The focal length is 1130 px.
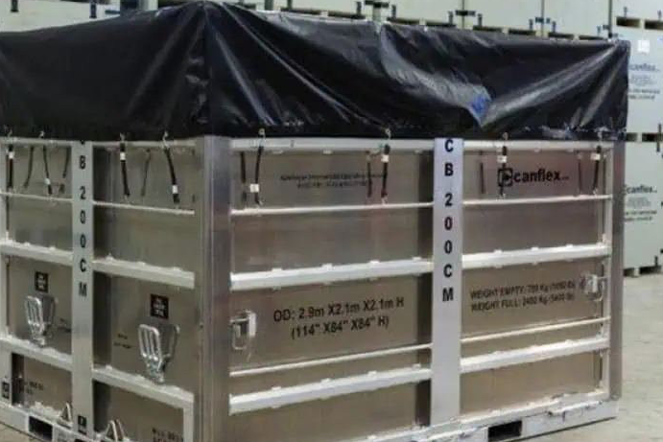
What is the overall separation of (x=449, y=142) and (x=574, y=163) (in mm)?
1035

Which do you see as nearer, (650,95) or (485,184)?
(485,184)

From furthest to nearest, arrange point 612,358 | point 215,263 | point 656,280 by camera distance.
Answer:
point 656,280, point 612,358, point 215,263

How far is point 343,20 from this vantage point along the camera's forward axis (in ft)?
16.4

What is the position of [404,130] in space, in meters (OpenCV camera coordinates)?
(0.33, -0.41, 5.19)

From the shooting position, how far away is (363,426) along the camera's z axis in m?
5.18

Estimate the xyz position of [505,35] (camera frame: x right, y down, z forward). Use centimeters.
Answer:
(86, -91, 562)

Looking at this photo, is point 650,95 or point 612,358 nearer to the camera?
point 612,358

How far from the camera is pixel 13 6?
817 centimetres

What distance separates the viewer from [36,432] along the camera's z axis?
5708mm

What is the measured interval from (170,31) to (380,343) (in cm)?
171

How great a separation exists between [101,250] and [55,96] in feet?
2.61

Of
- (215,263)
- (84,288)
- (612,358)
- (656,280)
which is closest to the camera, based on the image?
(215,263)

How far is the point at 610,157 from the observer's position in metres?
6.24

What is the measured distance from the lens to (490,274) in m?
5.69

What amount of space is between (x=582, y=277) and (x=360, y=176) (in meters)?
1.71

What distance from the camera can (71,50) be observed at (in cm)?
528

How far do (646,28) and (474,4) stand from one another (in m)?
3.20

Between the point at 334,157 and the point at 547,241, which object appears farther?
the point at 547,241

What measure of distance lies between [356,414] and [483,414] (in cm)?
84

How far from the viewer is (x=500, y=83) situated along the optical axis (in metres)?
5.64

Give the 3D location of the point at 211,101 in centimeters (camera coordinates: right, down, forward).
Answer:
(-47, -47, 446)

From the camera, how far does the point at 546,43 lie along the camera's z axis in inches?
229
